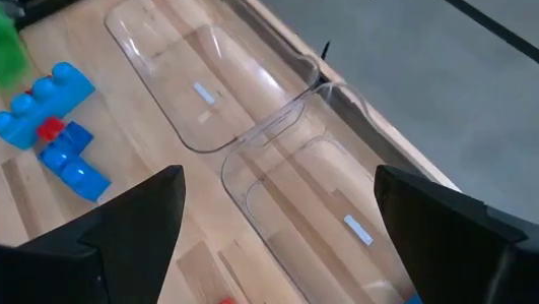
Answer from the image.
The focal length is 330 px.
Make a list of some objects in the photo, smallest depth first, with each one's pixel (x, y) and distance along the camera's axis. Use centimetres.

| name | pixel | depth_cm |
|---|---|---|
| blue toy block | [85, 181] | 39.5 |
| clear plastic bin | [302, 179] | 41.4 |
| red toy block | [50, 129] | 42.6 |
| blue toy block | [74, 136] | 42.9 |

